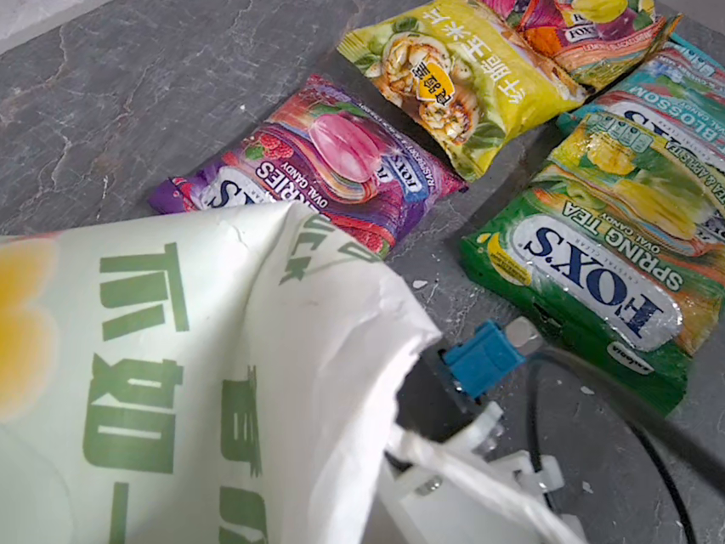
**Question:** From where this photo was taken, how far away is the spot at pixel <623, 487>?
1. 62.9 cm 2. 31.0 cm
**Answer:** 2.

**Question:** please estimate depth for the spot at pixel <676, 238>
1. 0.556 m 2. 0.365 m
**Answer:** 2.

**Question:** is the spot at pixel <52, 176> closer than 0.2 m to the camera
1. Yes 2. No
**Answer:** 2.

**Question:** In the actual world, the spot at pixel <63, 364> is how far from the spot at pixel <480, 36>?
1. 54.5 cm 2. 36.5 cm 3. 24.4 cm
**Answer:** 2.

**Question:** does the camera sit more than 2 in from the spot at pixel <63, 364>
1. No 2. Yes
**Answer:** 2.

